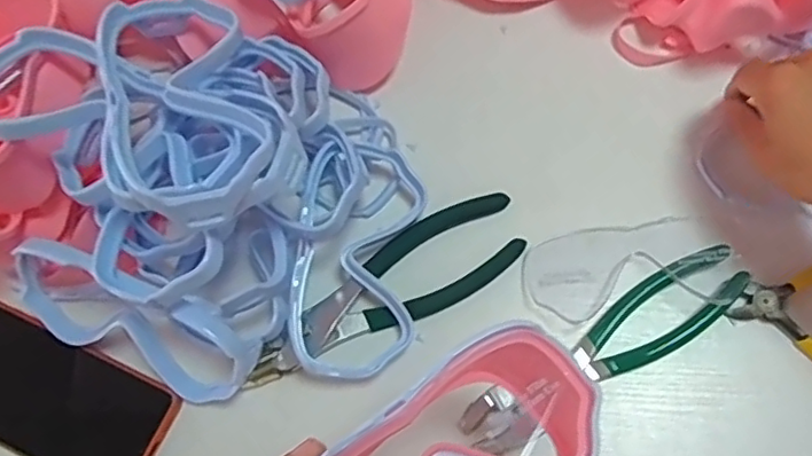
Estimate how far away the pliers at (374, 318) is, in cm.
42.7
